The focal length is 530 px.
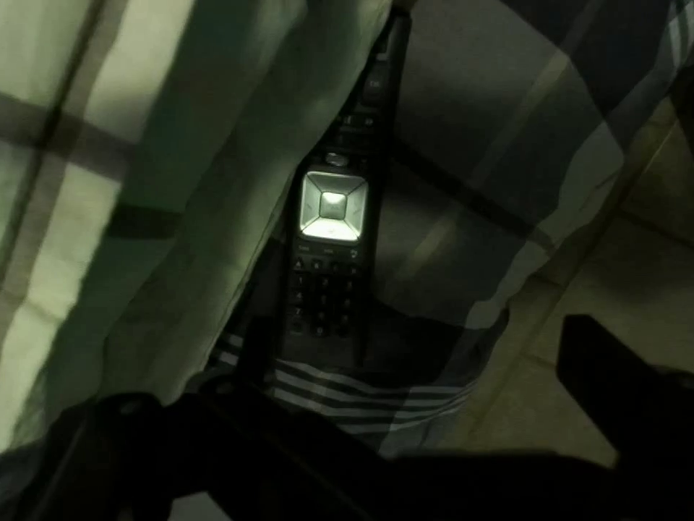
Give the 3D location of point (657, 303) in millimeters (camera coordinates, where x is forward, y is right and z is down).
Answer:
(996, 563, 79)

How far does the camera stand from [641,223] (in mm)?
953

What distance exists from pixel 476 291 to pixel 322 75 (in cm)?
16.5

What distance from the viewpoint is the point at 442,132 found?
25.9 centimetres

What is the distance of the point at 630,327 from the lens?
1014 millimetres

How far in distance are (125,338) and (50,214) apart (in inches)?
5.52

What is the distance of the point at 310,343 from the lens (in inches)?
11.45

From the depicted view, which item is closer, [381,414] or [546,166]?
[546,166]

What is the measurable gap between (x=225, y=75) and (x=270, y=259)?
0.144 meters

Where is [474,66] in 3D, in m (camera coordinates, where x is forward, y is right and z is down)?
(0.249, 0.059, -0.090)

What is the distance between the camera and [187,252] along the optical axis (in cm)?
23.0

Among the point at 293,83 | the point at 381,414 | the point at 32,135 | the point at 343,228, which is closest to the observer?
the point at 32,135

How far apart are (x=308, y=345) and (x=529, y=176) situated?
0.149 meters

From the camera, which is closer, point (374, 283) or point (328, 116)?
point (328, 116)

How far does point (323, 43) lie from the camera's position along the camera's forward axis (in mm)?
211

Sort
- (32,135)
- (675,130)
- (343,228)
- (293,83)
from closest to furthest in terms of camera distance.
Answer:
(32,135)
(293,83)
(343,228)
(675,130)

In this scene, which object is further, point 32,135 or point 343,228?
point 343,228

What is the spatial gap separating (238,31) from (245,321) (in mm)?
176

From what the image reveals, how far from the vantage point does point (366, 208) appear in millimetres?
263

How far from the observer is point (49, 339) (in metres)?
0.115

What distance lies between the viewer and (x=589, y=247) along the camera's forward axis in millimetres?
976

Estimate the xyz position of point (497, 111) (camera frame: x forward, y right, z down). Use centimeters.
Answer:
(26.0, 7.2, -7.2)

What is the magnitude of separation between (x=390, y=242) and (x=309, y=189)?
0.054 meters
